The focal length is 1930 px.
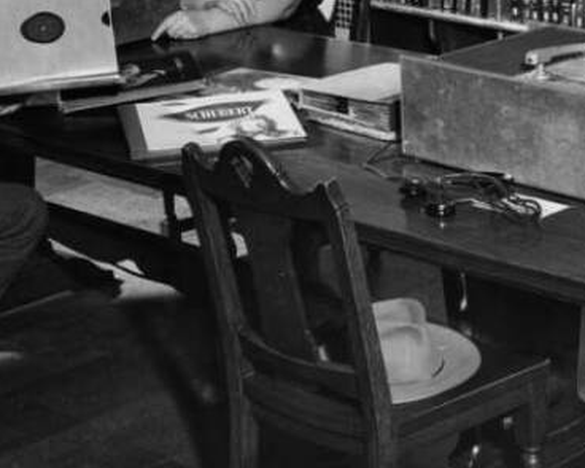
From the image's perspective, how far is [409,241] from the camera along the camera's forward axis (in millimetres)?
3010

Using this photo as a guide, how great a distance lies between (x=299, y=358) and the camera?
2988mm

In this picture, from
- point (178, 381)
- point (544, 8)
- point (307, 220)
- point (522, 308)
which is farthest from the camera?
point (544, 8)

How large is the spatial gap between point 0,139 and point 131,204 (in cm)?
168

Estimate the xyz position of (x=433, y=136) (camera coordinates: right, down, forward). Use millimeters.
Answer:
(240, -166, 3289)

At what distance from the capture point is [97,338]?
453cm

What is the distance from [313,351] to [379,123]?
0.68 metres

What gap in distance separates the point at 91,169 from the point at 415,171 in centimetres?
68

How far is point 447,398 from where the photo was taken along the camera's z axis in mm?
3009

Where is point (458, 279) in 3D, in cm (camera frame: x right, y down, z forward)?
(32, 9, 373)

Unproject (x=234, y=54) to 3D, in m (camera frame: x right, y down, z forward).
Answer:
(-0.13, -0.40, 4.27)

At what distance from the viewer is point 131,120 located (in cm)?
372

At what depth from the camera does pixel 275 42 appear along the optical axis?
438cm

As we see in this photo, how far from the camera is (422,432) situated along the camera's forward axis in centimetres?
298

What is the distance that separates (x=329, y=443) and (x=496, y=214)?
447 mm

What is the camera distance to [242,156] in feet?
9.36

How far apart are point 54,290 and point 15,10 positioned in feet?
3.74

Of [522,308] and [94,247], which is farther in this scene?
[94,247]

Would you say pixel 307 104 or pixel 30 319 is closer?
pixel 307 104

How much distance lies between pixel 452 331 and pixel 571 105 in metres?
0.46

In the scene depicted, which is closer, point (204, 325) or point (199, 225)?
point (199, 225)

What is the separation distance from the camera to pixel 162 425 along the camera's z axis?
403cm

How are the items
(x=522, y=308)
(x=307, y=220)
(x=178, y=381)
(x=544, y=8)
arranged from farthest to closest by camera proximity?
(x=544, y=8) → (x=178, y=381) → (x=522, y=308) → (x=307, y=220)
